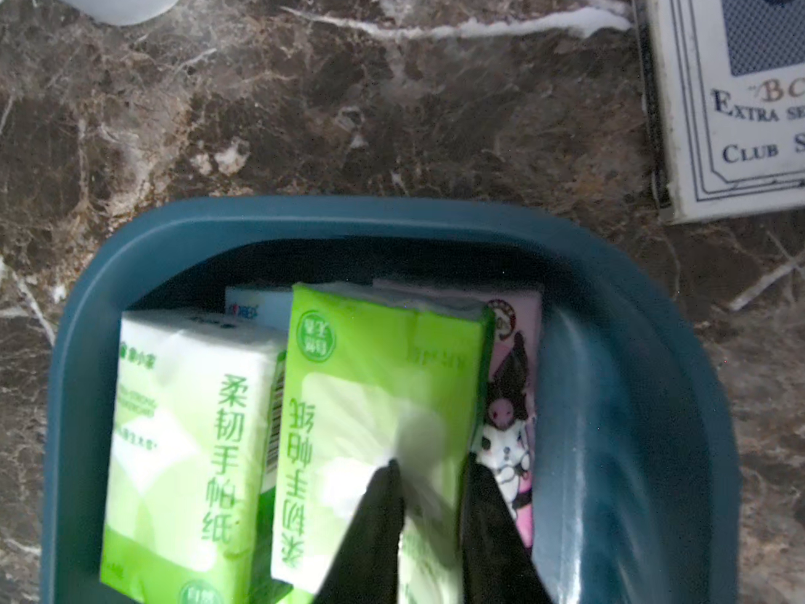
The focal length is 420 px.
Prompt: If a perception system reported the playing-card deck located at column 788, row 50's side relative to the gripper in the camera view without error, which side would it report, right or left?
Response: Right

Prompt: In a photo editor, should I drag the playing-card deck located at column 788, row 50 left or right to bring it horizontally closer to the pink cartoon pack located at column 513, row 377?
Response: Left

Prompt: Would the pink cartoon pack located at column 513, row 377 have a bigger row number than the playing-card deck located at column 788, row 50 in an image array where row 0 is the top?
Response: Yes

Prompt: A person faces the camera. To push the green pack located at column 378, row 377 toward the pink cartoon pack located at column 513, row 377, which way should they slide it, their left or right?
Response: Left

